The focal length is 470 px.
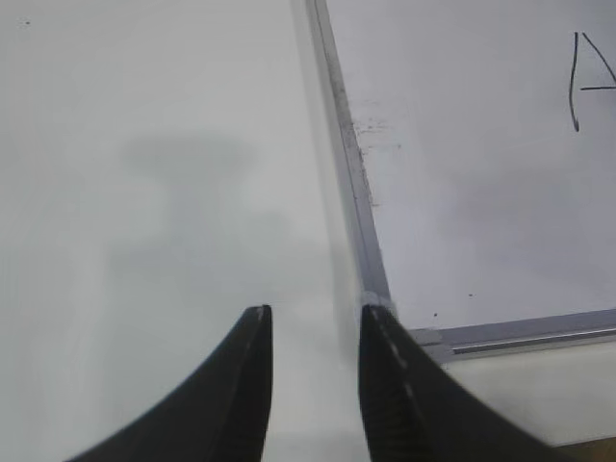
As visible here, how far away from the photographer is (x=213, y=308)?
321 mm

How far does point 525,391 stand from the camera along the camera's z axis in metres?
0.290

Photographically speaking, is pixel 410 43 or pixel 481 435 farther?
pixel 410 43

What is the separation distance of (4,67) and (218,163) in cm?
24.1

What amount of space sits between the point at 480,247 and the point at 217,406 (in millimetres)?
292

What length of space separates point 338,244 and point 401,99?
14.7 cm

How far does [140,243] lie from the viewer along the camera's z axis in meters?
0.347

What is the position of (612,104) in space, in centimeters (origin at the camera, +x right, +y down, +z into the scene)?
(25.1, -9.1, 39.3)

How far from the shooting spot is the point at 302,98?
0.415m

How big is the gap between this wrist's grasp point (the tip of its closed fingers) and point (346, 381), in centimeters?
18.8

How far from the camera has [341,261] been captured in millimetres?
336

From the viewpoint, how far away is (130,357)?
30.6 cm

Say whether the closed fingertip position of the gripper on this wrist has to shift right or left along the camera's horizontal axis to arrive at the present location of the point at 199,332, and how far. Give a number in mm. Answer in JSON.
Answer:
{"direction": "left", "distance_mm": 74}

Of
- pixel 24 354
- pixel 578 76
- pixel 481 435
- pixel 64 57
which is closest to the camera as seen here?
pixel 481 435

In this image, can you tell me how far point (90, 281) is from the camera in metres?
0.333

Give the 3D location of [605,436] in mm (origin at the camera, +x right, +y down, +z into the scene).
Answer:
(173, 129, 276)

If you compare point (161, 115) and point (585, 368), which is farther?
point (161, 115)

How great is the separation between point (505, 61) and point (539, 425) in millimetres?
299

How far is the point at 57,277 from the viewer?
1.100ft

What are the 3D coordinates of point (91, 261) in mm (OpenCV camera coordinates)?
(-155, 33, 341)

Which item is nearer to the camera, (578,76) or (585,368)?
(585,368)

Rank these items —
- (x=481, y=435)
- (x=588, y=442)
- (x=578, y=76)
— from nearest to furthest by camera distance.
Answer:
(x=481, y=435)
(x=588, y=442)
(x=578, y=76)

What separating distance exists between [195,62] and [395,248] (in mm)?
258

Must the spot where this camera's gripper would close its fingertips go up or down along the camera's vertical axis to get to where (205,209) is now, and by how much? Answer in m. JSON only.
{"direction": "up", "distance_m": 0.040}

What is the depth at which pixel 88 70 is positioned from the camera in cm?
44.0

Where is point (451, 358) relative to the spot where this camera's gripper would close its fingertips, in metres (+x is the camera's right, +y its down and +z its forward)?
(0.087, 0.054, 0.177)

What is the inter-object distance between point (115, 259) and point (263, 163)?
0.434 feet
